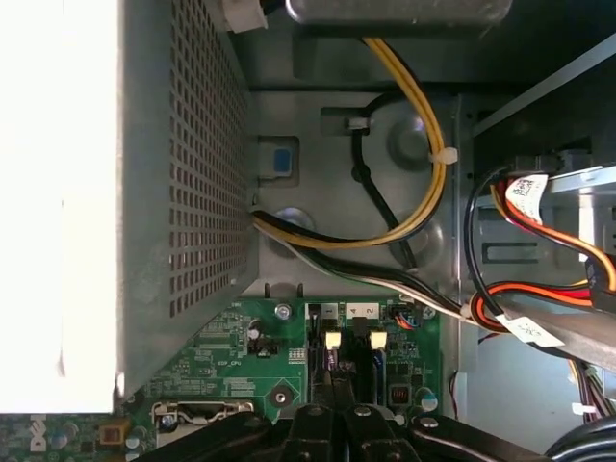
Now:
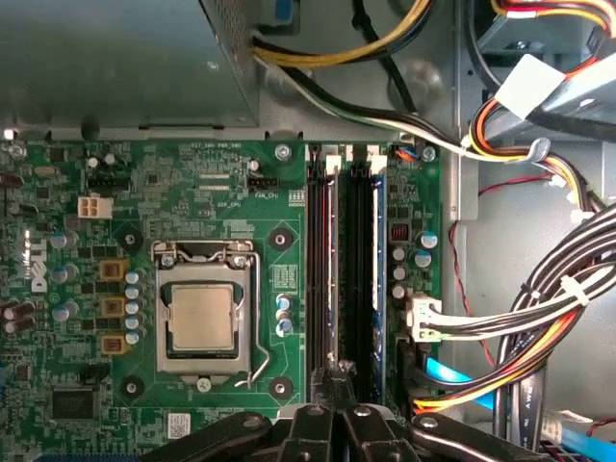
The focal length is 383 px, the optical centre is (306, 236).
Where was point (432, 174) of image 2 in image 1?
[432, 331]
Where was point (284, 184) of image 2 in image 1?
[284, 342]
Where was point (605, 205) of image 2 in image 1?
[606, 405]
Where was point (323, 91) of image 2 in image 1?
[323, 255]
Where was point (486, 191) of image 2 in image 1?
[486, 338]
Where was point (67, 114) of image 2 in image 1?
hidden
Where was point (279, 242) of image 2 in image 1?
[280, 400]
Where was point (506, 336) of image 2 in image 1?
out of view
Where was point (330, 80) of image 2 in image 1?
[330, 231]
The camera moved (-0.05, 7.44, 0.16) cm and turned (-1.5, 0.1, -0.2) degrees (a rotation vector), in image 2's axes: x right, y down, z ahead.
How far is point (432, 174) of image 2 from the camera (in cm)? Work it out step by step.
In image 1: (432, 331)
Lens distortion: small
With the camera's turn undone = (432, 331) rotated by (1.5, -0.1, 0.2) degrees = (430, 321)
Parallax in y = 321 − 174 = 147 px
Pixels from centre = 321 − 236 = 85 px
Depth = (focal length × move down − pixels from centre × move ahead) / parallax = (383 × 7.44 − 85 × 0.16) / 147 = (2849.52 − 13.6) / 147 = 2835.92 / 147 = 19.3 cm
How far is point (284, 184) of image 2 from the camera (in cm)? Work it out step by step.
In image 1: (284, 342)
Lens distortion: small
With the camera's turn undone = (284, 342) rotated by (1.5, -0.1, 0.2) degrees = (283, 331)
Parallax in y = 331 − 184 = 147 px
Pixels from centre = 331 − 236 = 95 px
Depth = (focal length × move down − pixels from centre × move ahead) / parallax = (383 × 7.44 − 95 × 0.16) / 147 = (2849.52 − 15.2) / 147 = 2834.32 / 147 = 19.3 cm
